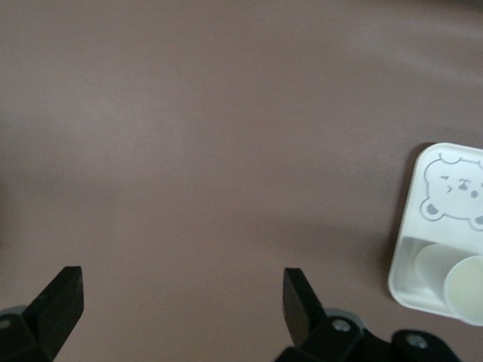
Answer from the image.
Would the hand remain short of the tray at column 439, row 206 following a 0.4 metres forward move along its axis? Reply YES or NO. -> NO.
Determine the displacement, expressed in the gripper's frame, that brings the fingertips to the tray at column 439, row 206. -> Go 13 inches right, 1 inch down and 11 inches forward.
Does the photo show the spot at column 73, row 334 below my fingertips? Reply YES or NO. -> YES.
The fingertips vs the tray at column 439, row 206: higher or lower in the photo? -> In the photo, the fingertips appear lower than the tray at column 439, row 206.
